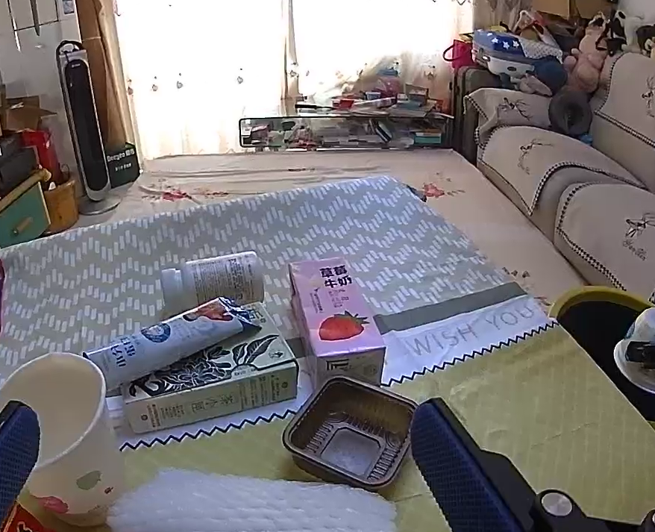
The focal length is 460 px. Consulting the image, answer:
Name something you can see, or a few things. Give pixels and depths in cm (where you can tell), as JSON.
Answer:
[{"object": "pink strawberry milk carton", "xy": [336, 324], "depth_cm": 32.4}, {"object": "tube", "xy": [179, 339], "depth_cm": 27.9}, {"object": "brown tray", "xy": [350, 432], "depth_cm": 28.7}, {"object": "white foam net", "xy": [261, 518]}, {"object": "bin", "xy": [597, 301], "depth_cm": 51.6}, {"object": "paper cup", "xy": [63, 424], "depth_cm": 20.7}]

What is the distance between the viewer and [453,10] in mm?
2585

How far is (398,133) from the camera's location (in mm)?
2607

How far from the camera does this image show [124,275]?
433 millimetres

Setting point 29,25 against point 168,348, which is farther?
point 29,25

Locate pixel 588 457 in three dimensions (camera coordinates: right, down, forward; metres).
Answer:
(0.193, 0.127, 0.266)

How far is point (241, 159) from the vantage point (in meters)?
2.446

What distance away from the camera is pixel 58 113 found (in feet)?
6.772

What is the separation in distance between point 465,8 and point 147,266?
2942 millimetres

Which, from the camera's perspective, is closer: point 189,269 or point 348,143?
point 189,269

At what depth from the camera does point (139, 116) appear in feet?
8.805

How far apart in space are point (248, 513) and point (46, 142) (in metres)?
2.395

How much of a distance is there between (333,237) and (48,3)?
2.453 meters

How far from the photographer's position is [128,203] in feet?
6.339

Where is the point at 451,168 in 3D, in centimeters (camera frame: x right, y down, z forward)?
(67.5, -51.0, 235.0)

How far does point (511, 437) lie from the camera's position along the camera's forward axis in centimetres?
28.5

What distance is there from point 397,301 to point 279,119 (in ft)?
7.981

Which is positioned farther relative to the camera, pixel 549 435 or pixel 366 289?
pixel 366 289
